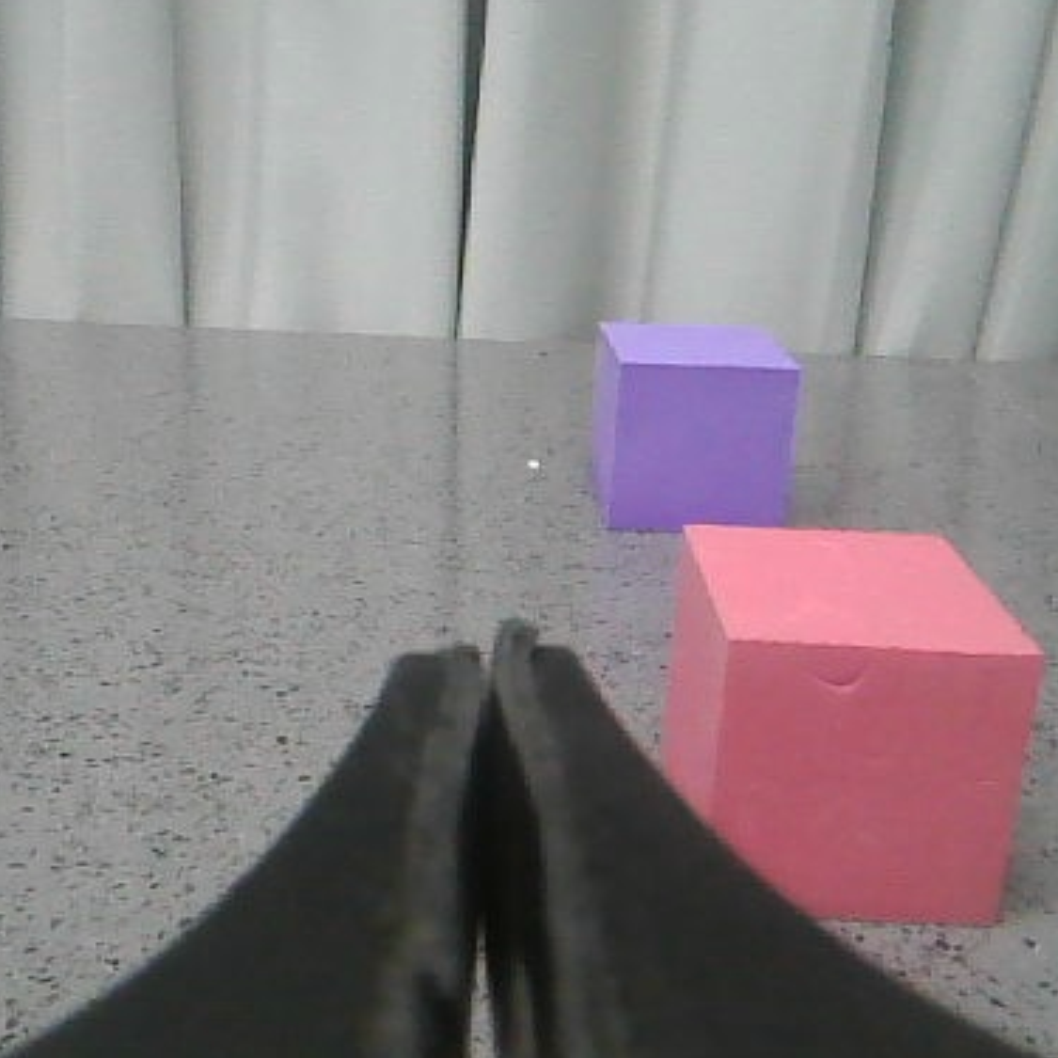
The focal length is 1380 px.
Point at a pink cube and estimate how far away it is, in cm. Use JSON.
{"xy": [853, 686], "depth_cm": 26.1}
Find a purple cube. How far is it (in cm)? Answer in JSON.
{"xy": [695, 404], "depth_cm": 46.1}
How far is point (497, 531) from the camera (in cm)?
46.8
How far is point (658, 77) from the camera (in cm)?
70.3
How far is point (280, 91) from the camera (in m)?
0.700
